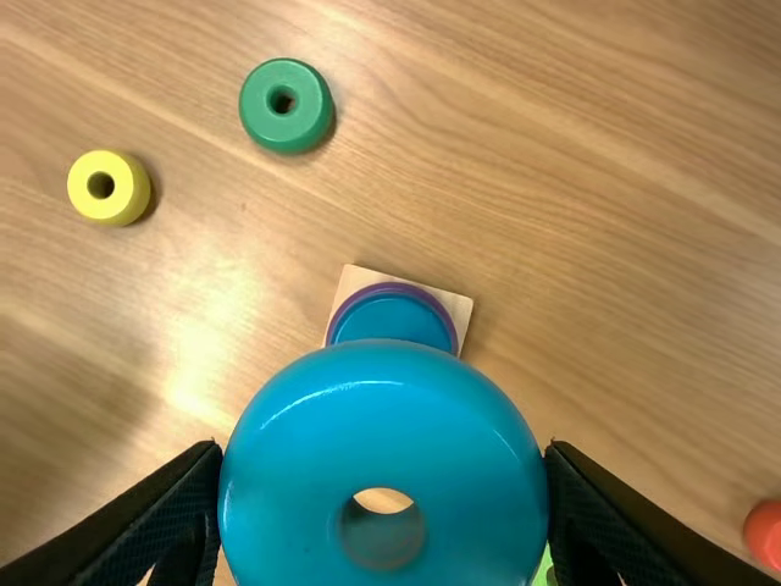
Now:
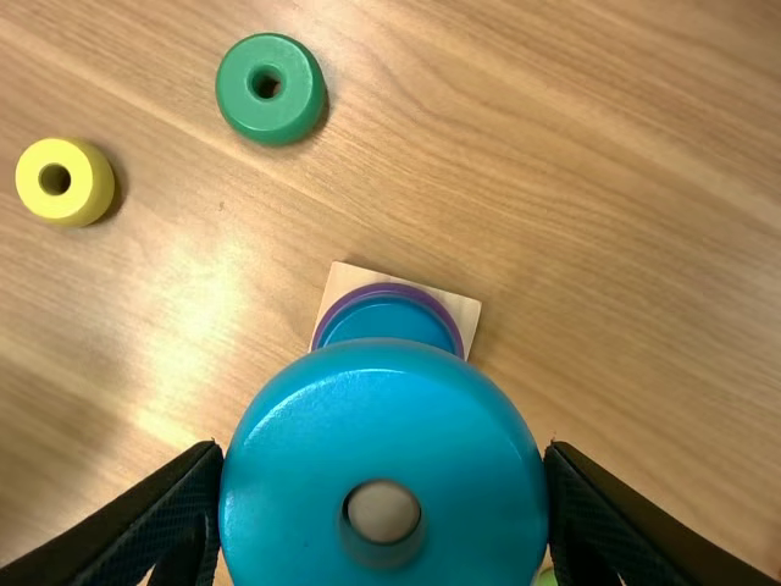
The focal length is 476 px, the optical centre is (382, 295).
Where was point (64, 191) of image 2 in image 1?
[108, 195]
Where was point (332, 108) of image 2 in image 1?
[339, 121]
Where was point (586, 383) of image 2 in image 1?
[565, 361]
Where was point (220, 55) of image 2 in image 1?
[242, 77]
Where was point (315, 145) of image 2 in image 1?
[324, 154]
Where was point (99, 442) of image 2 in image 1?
[134, 416]
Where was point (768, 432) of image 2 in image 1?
[728, 403]
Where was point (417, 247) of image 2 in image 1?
[414, 241]
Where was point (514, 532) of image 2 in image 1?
moved
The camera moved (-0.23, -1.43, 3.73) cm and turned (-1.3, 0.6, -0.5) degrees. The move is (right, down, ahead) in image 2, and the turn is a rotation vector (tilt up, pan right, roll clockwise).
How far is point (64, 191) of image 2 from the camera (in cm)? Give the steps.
In image 1: (108, 195)
Lens distortion: small
Without the rotation = (108, 195) rotated by (1.3, -0.6, 0.5) degrees = (101, 181)
Shift in x = 101 − 64 = 37 px
Pixels from centre = 101 − 382 = -281 px
Depth = (focal length × move right − pixels from centre × move ahead) / shift = (476 × (-0.23) − (-281) × 3.73) / 37 = (-109.48 − (-1048.13)) / 37 = 938.65 / 37 = 25.4 cm
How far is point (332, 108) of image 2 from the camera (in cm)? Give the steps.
In image 1: (339, 121)
Lens distortion: small
Without the rotation = (339, 121) rotated by (1.3, -0.6, 0.5) degrees = (335, 108)
Shift in x = 335 − 332 = 3 px, too small to triangulate
Depth by eye ≈ 26.6 cm
